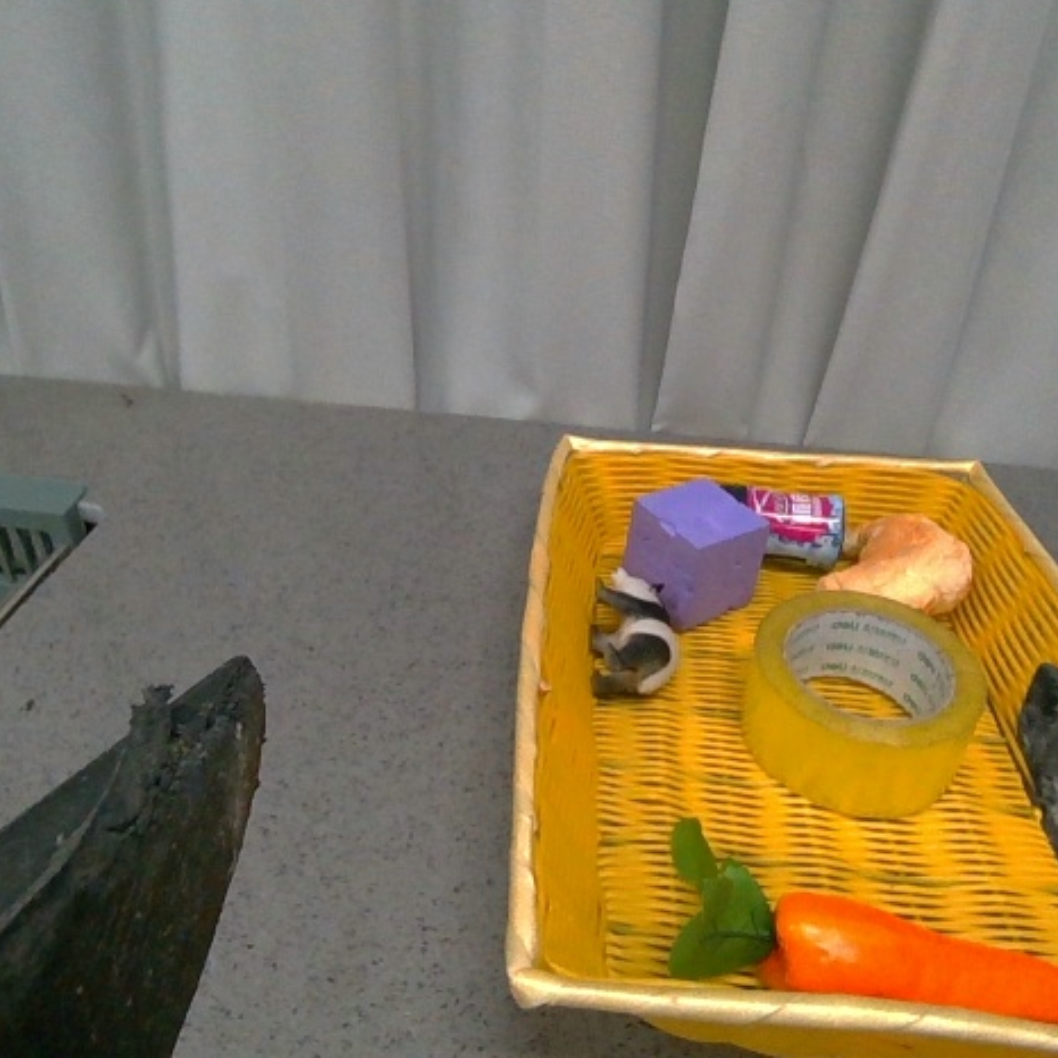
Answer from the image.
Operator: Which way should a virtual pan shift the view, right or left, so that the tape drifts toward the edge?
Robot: left
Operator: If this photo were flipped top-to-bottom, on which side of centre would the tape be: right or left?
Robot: right
